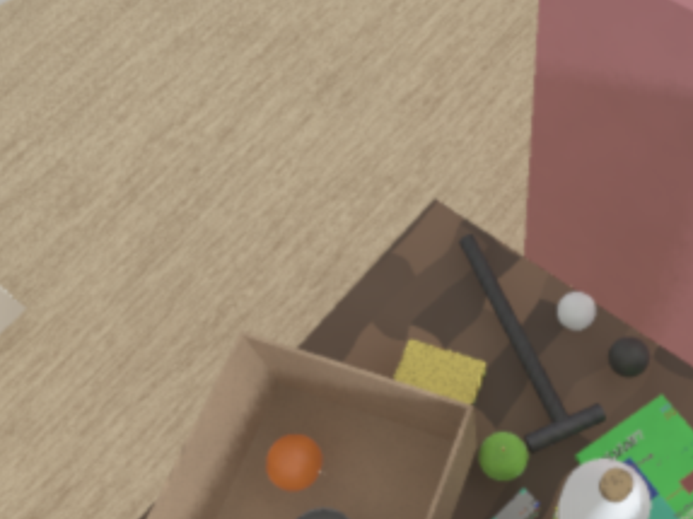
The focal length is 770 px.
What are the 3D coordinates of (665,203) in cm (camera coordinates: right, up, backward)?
(53.3, 9.6, -125.7)

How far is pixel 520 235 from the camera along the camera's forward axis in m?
1.975

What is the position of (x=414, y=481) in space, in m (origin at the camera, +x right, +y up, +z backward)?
(0.088, -0.294, -0.993)

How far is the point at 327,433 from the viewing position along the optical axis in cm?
105.0

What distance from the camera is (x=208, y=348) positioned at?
1971mm

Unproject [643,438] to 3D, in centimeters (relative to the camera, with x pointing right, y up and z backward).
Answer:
(39.0, -23.3, -95.5)

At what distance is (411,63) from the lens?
231.6 cm

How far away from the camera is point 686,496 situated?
0.907 meters

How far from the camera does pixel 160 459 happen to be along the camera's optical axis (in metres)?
1.847

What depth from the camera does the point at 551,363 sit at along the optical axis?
104.3cm

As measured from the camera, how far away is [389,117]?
87.98 inches

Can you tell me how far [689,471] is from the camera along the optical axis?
0.921 m
